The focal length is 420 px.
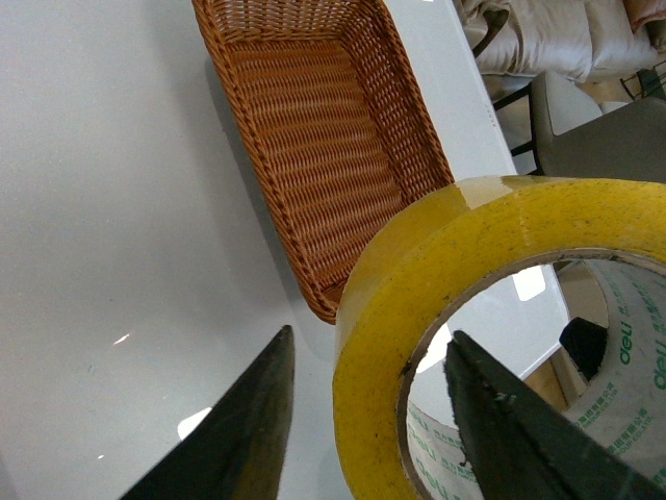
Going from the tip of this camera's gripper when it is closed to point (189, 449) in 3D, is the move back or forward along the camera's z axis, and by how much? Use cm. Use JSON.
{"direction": "back", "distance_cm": 3.9}

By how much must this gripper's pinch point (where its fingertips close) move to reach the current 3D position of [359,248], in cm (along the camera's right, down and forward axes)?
(2.1, -2.9, 35.3)

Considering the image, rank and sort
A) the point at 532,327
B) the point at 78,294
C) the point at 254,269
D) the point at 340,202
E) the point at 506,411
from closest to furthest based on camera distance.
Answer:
1. the point at 506,411
2. the point at 78,294
3. the point at 254,269
4. the point at 340,202
5. the point at 532,327

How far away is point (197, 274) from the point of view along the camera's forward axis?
0.368 metres

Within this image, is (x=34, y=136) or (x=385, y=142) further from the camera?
(x=385, y=142)

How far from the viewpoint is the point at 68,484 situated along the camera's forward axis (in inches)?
11.19

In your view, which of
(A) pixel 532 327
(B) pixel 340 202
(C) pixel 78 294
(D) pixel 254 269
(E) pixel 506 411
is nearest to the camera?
(E) pixel 506 411

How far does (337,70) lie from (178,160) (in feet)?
0.774

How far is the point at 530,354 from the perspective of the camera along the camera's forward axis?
594 millimetres

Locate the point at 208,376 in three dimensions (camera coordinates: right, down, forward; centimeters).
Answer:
(-10.5, 10.3, 35.2)

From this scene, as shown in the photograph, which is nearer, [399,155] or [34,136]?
[34,136]

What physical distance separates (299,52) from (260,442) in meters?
0.488

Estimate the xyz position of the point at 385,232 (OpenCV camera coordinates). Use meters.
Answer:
(0.015, -0.006, 0.117)

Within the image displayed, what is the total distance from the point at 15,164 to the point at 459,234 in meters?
0.359

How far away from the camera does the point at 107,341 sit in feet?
1.048

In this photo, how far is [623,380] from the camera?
0.130 metres

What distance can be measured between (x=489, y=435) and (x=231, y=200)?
0.356 m

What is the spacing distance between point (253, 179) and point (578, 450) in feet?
1.275

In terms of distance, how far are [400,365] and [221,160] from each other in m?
0.357

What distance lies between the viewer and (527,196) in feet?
0.276

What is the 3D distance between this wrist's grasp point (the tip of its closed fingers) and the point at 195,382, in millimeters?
286

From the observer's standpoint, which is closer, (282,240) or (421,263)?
(421,263)

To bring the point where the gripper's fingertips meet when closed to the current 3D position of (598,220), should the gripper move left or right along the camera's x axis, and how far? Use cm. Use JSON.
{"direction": "right", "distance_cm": 4.6}

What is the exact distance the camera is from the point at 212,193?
39.3cm

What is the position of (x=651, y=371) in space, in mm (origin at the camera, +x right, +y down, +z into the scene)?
(96, 35, 123)

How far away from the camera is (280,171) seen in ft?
1.390

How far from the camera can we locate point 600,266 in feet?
0.390
